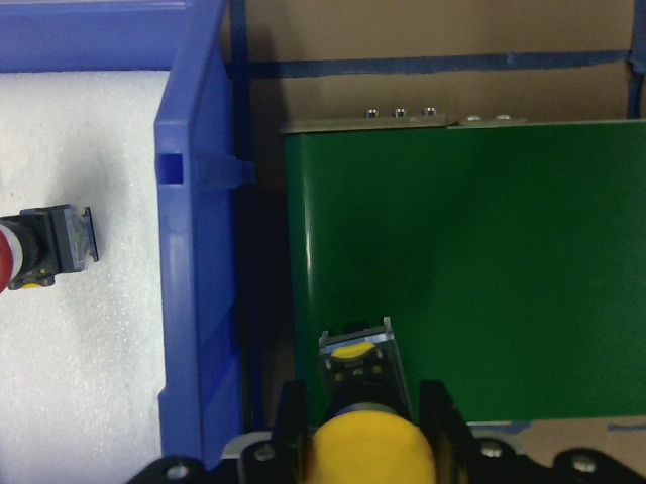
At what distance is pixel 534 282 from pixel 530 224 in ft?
0.097

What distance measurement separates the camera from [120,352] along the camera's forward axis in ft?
0.927

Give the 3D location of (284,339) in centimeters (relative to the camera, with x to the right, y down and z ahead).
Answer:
(-2.8, 6.4, 31.2)

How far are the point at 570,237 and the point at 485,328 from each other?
61 mm

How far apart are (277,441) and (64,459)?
0.802 feet

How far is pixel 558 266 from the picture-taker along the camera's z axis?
23.3 centimetres

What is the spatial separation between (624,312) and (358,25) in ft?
0.715

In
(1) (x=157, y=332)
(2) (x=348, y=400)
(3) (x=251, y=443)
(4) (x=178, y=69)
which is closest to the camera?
(3) (x=251, y=443)

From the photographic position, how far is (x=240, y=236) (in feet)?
0.986

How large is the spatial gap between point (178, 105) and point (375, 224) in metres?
0.108

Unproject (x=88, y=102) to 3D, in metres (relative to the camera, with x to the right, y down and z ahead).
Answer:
(-0.134, -0.080, 0.264)

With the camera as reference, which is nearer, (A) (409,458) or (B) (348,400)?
(A) (409,458)

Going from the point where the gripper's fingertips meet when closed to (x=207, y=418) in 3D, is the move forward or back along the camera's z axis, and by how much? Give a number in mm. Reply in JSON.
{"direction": "forward", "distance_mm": 25}

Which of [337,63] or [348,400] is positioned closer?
[348,400]

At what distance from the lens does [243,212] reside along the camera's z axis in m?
0.298

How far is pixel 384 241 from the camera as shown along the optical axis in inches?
9.08

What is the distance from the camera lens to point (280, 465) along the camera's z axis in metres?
0.109

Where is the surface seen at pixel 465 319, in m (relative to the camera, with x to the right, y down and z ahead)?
(0.071, 0.038, 0.236)

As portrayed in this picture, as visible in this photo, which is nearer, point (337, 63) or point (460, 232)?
point (460, 232)

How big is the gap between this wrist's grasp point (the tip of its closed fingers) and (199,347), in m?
0.063

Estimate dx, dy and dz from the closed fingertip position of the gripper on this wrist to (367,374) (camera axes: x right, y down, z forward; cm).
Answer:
(0.2, -1.2, 0.4)

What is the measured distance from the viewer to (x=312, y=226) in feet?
0.754

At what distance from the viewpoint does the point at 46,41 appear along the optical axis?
9.52 inches

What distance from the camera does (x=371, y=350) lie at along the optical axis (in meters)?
0.169

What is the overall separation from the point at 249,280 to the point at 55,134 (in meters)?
0.142

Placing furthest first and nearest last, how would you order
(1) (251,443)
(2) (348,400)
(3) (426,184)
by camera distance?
(3) (426,184), (2) (348,400), (1) (251,443)

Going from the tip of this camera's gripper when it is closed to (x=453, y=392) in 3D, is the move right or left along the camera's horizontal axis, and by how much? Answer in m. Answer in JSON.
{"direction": "right", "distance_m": 0.053}
